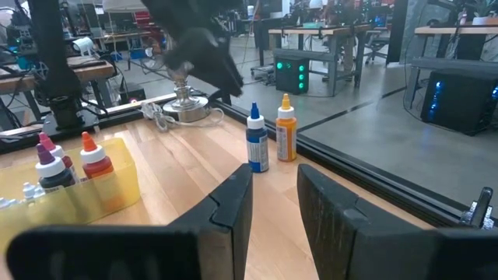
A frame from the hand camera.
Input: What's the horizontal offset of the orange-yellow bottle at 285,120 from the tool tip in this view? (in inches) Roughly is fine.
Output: right 2 inches
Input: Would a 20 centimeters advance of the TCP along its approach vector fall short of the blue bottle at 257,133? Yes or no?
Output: yes
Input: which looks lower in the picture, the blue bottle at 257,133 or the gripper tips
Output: the gripper tips
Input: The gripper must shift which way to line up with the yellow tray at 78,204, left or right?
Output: left
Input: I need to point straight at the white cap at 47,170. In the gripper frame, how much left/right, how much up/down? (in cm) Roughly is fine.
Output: left 26 centimeters / down 9 centimeters
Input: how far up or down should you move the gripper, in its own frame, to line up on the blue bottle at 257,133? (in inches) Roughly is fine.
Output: down 3 inches
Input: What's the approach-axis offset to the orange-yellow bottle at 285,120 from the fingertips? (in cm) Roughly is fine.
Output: 32 centimeters
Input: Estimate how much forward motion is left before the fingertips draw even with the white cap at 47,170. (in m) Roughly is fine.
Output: 0.18 meters
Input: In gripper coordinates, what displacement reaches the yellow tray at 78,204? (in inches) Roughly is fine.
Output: left 9 inches / down 5 inches / forward 7 inches
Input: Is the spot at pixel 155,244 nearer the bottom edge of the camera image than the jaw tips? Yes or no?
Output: yes
